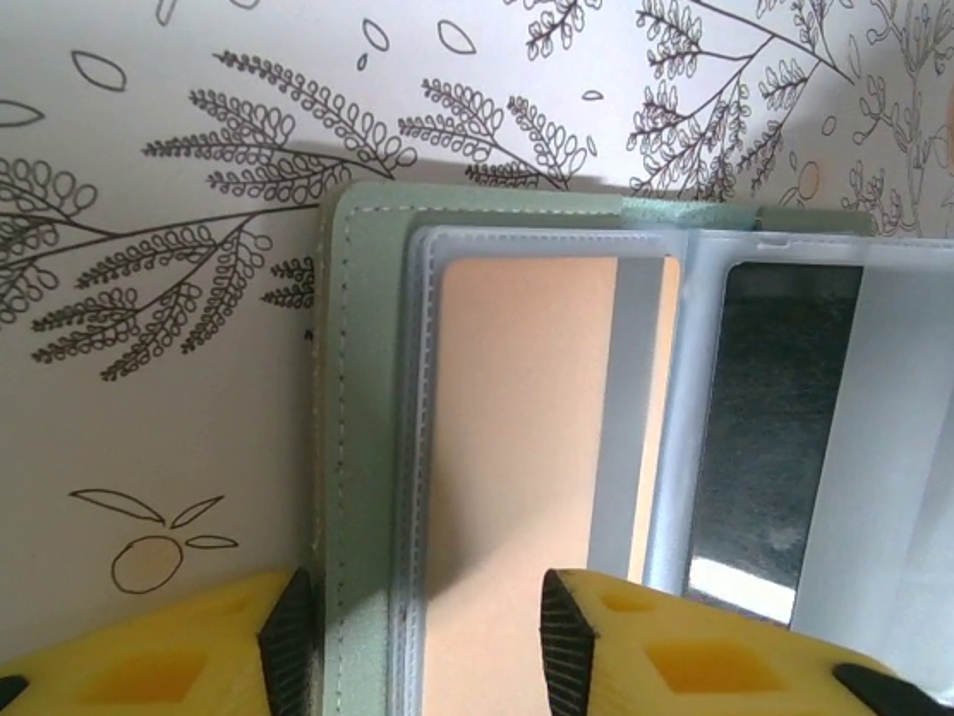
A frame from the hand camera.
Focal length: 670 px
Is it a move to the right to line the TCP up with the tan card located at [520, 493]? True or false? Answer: True.
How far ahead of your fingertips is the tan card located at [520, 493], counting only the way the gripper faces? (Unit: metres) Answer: Approximately 0.016 metres.
